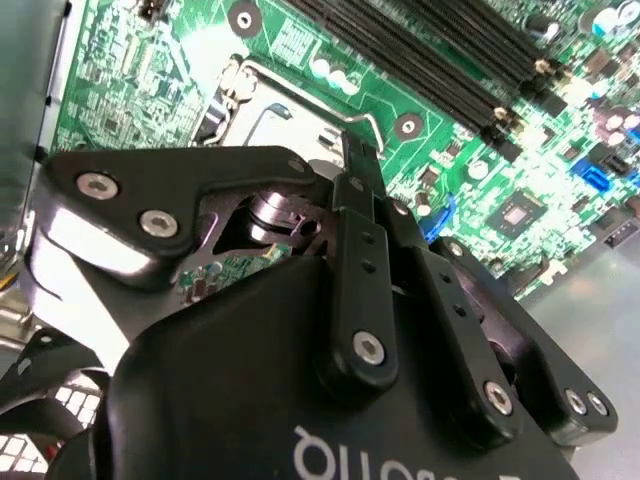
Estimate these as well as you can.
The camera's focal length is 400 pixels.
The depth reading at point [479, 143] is 6.7 inches.
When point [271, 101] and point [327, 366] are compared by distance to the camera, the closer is point [327, 366].
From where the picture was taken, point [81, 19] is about 5.5 inches away.
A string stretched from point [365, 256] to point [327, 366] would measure 1.3 inches.
